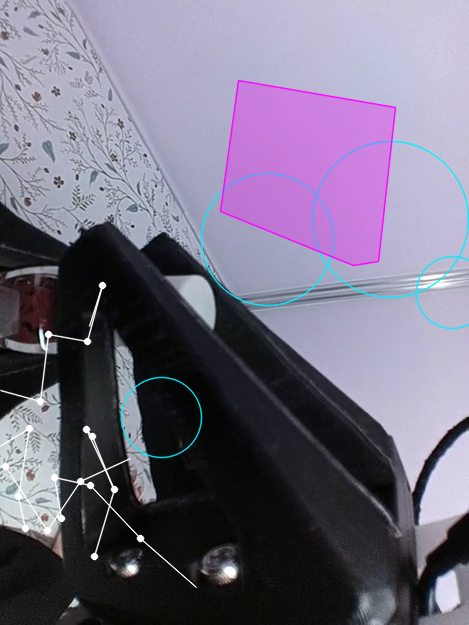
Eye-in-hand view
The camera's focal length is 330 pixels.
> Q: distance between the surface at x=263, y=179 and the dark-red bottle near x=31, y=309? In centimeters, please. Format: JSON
{"result_cm": 60.4}
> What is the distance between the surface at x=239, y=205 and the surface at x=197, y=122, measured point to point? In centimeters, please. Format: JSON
{"result_cm": 19.5}
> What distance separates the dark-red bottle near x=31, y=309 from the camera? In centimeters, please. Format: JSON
{"result_cm": 6.7}
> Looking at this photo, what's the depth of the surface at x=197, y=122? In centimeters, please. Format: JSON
{"result_cm": 53.4}
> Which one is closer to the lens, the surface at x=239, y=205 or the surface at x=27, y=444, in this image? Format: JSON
{"result": "surface at x=27, y=444"}
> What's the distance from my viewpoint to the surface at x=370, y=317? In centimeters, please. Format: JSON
{"result_cm": 72.2}
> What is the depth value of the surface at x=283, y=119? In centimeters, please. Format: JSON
{"result_cm": 50.7}
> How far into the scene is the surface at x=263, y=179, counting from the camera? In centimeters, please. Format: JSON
{"result_cm": 60.9}
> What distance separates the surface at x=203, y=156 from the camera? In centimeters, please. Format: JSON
{"result_cm": 58.9}
